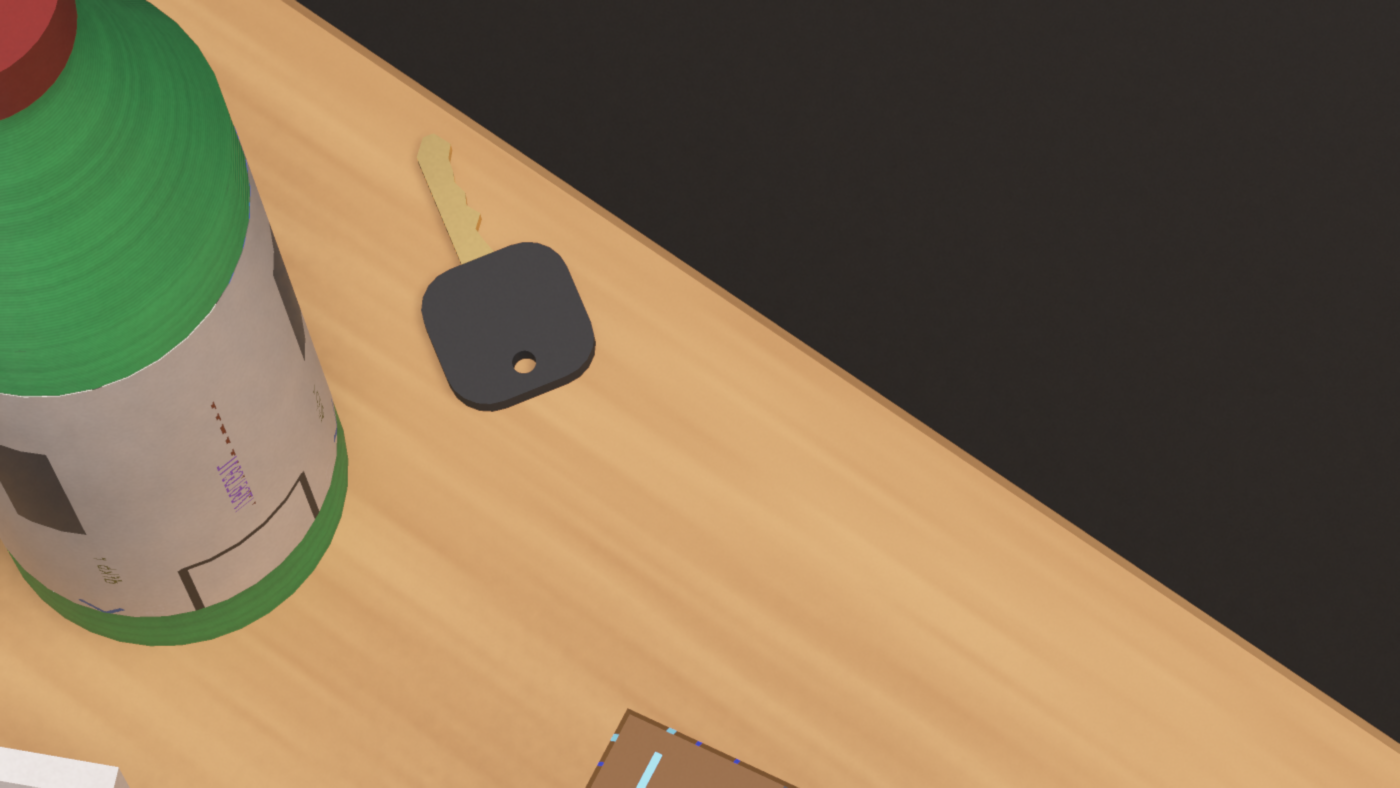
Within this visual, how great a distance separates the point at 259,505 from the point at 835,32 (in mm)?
498

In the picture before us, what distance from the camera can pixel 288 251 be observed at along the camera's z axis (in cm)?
91.9

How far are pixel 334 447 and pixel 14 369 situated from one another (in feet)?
0.371

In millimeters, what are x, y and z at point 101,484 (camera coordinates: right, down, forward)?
(-90, 14, 824)

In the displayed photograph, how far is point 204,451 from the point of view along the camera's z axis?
0.828m

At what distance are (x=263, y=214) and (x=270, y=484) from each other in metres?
0.058

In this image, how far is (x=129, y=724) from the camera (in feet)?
2.921

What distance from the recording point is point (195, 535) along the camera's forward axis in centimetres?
85.3

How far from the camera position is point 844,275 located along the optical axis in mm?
1487

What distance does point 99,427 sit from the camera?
80.4cm

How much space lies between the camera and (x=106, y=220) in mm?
763

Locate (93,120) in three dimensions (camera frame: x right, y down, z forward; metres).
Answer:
(-0.084, -0.038, 0.754)

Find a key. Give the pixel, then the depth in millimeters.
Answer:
(499,306), 909 millimeters

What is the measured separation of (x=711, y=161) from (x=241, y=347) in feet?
2.210

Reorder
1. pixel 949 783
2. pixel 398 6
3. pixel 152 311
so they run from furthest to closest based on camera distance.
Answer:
1. pixel 398 6
2. pixel 949 783
3. pixel 152 311

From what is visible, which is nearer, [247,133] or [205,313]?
[205,313]

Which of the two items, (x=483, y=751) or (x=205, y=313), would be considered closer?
(x=205, y=313)

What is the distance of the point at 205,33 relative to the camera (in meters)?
0.935
